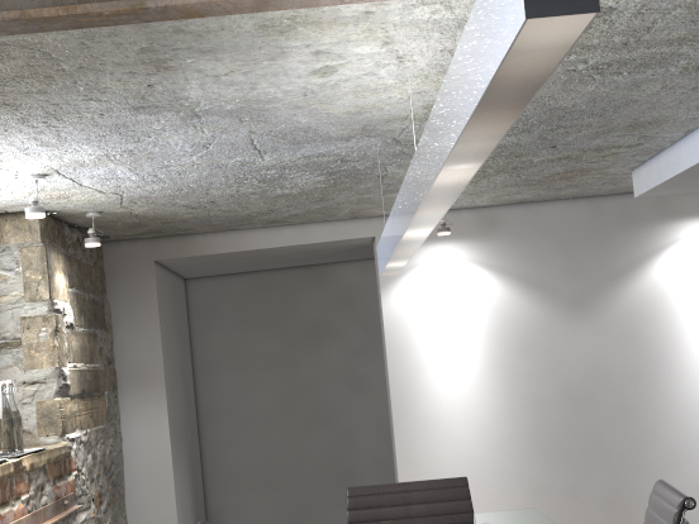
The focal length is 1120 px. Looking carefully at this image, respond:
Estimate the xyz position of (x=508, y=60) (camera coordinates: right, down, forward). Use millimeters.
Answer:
(174, -220, 1250)

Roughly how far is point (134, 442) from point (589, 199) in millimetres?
2991

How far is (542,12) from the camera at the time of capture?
1.10m

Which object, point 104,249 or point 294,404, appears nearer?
point 104,249

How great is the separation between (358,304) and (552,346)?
5.82ft

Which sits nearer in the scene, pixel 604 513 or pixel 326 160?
pixel 326 160

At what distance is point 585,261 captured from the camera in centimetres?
656

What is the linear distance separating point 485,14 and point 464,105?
0.25 metres

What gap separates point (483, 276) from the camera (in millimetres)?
6540

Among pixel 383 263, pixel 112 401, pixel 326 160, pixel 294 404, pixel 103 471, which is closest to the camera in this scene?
pixel 383 263

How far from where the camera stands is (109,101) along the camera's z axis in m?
3.35

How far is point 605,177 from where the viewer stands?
5.90 m

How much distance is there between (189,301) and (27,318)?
275 cm

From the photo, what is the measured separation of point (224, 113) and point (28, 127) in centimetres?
62

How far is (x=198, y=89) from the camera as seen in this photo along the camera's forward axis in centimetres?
330

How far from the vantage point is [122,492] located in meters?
6.27

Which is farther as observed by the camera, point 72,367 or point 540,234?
point 540,234

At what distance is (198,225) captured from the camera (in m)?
6.23

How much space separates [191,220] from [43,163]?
6.15ft

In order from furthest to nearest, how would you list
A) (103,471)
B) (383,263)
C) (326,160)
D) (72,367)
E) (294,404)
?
1. (294,404)
2. (103,471)
3. (72,367)
4. (326,160)
5. (383,263)

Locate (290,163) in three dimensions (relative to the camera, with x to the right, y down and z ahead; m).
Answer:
(-0.24, -0.40, 4.64)

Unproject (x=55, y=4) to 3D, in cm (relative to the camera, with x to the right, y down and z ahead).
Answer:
(-60, -52, 232)

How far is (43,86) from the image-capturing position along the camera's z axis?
3117mm
